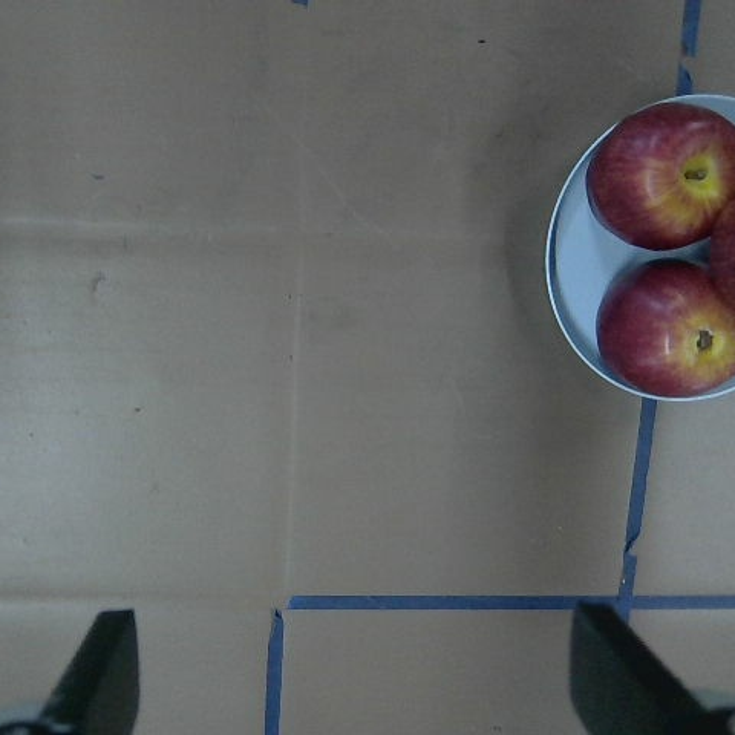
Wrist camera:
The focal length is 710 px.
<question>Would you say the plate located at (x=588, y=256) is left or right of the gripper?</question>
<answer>right</answer>
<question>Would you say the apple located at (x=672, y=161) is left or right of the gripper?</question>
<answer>right</answer>
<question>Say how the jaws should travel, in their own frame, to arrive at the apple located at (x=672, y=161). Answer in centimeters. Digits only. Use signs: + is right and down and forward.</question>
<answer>[18, -14, 22]</answer>
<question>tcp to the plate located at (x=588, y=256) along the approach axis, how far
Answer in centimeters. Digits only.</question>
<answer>29</answer>
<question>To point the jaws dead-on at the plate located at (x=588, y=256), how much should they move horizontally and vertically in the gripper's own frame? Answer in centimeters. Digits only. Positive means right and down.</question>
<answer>[17, -9]</answer>
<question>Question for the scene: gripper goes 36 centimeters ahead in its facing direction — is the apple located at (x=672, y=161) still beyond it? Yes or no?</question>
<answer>no</answer>
